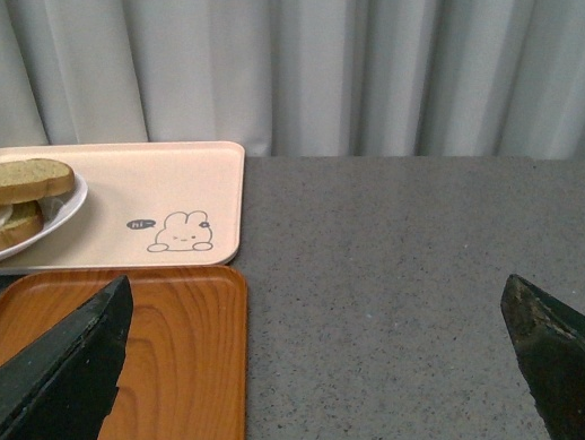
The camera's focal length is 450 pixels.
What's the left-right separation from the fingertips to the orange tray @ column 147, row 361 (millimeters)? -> left: 106
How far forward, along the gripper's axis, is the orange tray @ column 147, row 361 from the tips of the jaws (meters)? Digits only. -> 0.158
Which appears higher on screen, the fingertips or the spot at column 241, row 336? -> the fingertips
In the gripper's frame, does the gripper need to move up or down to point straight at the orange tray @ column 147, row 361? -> down
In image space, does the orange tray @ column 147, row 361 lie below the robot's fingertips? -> yes
